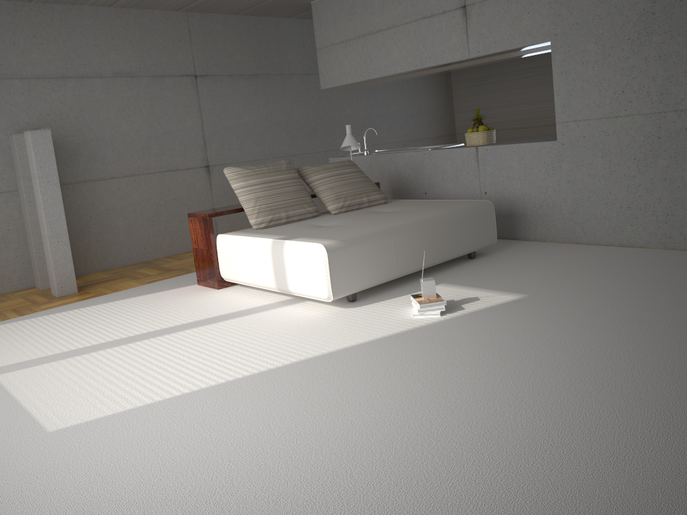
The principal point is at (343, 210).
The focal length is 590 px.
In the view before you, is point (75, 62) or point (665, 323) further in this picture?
point (75, 62)

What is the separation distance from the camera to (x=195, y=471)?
240 cm

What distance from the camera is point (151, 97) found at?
7.55 meters

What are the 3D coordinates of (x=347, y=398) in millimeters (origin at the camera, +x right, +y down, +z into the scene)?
(21, 927, 2915)

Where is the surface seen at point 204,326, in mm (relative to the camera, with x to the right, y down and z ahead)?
(-1030, 865, 4388)

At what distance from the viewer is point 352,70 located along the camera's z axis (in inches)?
304

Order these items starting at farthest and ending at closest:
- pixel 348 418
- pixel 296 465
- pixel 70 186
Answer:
pixel 70 186 → pixel 348 418 → pixel 296 465

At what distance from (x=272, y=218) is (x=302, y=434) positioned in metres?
3.07

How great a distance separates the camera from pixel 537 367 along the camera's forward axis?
303cm

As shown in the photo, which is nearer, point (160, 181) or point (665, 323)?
point (665, 323)

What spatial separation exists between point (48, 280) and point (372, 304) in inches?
155

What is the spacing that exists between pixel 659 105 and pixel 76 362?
4.96m

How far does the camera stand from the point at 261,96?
8.64 metres

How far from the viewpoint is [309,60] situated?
922cm

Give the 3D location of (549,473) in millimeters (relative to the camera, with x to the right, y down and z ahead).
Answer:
(739, 943, 2125)

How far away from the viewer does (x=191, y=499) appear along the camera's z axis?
220cm

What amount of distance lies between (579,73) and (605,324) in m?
2.84

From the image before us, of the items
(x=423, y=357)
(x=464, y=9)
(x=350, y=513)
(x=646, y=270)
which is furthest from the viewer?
(x=464, y=9)

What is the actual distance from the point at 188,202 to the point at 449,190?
345 centimetres

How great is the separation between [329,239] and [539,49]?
132 inches

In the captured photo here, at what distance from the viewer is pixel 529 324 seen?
368 cm

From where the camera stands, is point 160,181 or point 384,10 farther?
point 160,181

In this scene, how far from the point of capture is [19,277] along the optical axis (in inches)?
259
